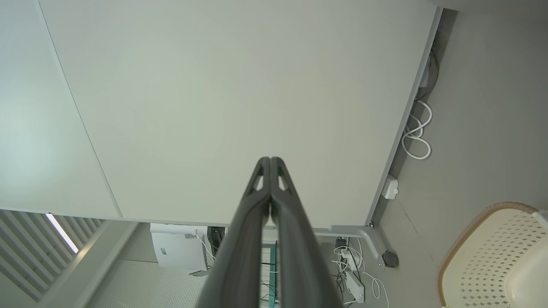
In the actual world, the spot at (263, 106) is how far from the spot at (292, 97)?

10.3 cm

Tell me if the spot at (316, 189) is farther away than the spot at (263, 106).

yes

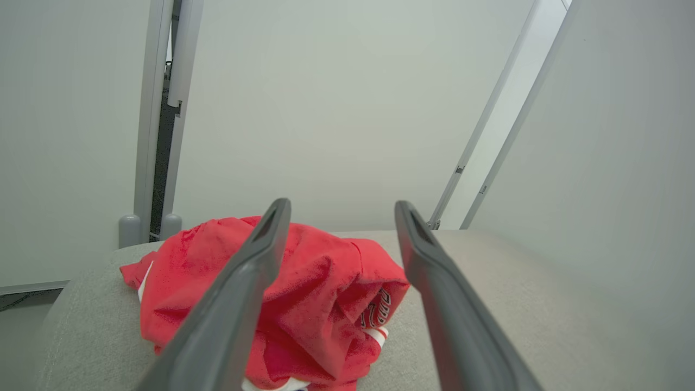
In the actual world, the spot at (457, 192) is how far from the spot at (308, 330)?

110.2 cm

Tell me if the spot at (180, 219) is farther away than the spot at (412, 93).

no

